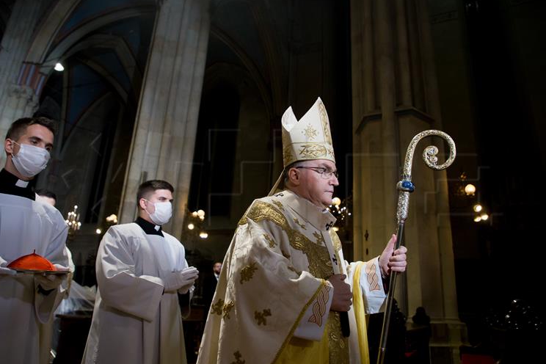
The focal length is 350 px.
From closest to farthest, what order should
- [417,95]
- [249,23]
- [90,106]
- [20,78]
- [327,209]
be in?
[327,209] → [417,95] → [20,78] → [249,23] → [90,106]

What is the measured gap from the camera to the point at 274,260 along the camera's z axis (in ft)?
4.81

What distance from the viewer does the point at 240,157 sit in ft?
51.4

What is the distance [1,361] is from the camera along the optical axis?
1.80 metres

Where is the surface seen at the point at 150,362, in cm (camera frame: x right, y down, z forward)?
(-81, 121, 233)

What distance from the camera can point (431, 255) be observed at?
4.49 metres

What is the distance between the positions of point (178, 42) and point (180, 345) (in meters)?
7.21

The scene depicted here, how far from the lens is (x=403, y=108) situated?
4983 mm

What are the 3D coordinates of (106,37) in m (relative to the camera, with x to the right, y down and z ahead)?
(-7.00, -6.08, 14.57)

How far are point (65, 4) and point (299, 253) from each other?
46.7ft

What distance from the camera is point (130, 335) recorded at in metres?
2.33

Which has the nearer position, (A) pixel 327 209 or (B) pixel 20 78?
(A) pixel 327 209

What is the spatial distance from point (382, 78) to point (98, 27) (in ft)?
41.0

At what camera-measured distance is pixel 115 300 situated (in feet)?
7.41

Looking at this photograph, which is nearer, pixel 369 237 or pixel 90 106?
pixel 369 237

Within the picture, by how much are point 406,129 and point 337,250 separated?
3.47m

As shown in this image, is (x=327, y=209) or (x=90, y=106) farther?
(x=90, y=106)

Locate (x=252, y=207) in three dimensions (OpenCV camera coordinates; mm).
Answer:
(-106, 128, 1767)

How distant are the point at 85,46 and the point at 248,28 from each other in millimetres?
6765

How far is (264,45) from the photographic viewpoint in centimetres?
1402

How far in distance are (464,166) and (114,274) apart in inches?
301

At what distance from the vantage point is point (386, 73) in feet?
17.4

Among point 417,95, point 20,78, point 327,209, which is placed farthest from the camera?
point 20,78
